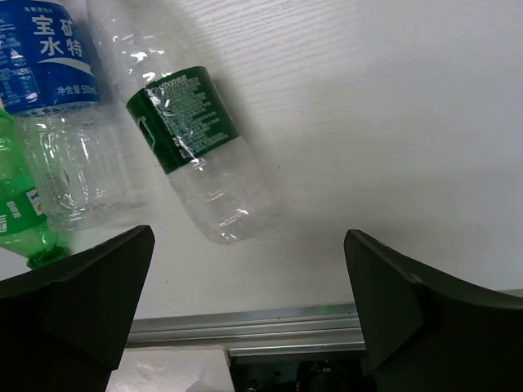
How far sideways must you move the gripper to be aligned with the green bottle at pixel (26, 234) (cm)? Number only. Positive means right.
-20.2
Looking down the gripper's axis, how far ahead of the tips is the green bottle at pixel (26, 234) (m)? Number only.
0.070
